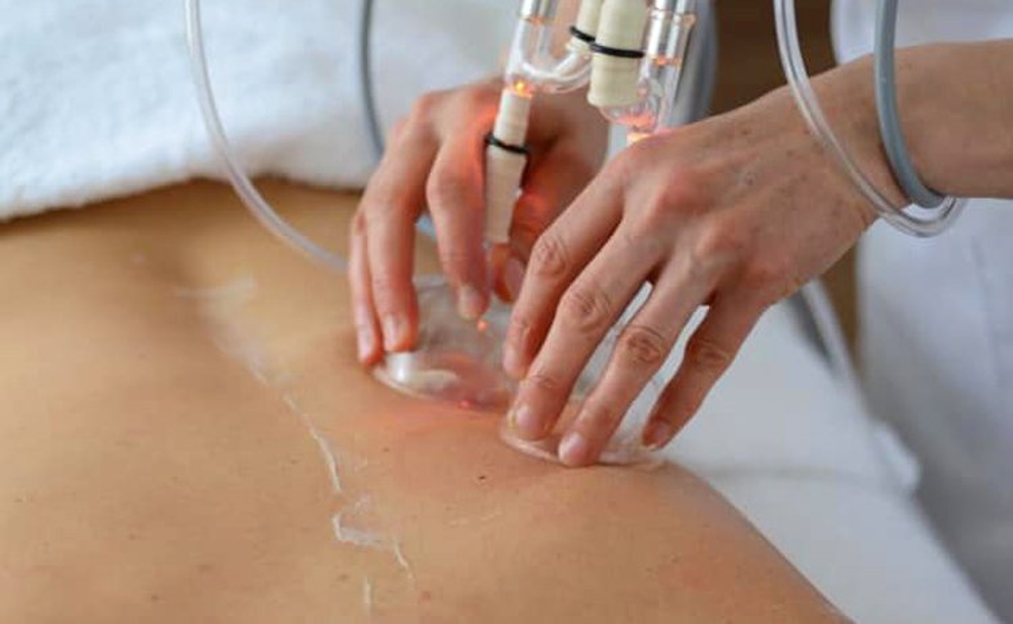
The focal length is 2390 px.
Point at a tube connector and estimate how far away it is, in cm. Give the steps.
Position in the image: (505, 164)
Endpoints: (495, 243), (515, 91)
Apparent size = sqrt((515 - 495)**2 + (243 - 91)**2) = 153 px
Physical size ~ 5.4 cm
Distance from the camera = focal length * physical size / apparent size = 2390 * 5.4 / 153 = 84.4 cm
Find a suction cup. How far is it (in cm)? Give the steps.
Position in the image: (453, 354)
Endpoints: (416, 280), (505, 408)
Apparent size = sqrt((505 - 416)**2 + (408 - 280)**2) = 156 px
Physical size ~ 5.6 cm
Distance from the camera = focal length * physical size / apparent size = 2390 * 5.6 / 156 = 85.8 cm
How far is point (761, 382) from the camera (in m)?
0.946
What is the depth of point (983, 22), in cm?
92.2
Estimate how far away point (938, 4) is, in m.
0.930
